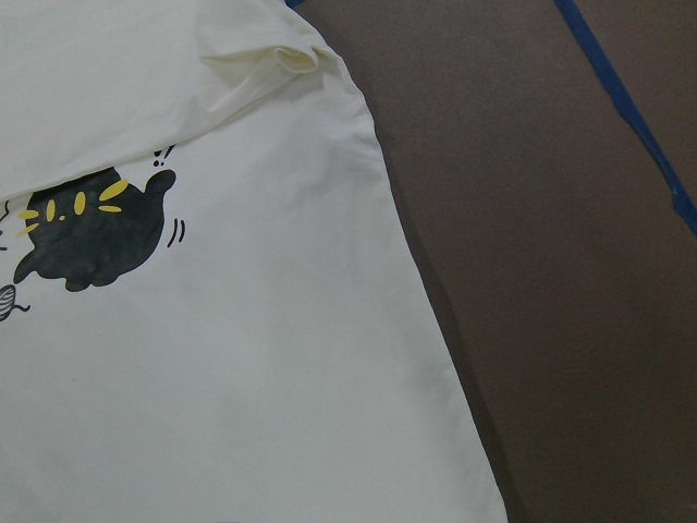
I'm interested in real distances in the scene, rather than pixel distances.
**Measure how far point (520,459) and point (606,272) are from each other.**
Around 11.0 cm

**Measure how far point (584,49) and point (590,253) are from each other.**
Around 12.7 cm

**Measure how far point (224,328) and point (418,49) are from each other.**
Around 22.9 cm

